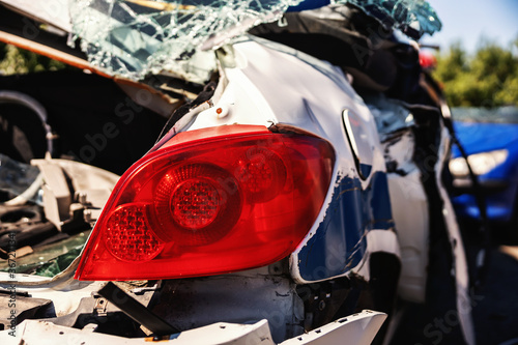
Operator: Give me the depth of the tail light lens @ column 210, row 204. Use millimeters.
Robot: Estimated at 1014 millimeters.
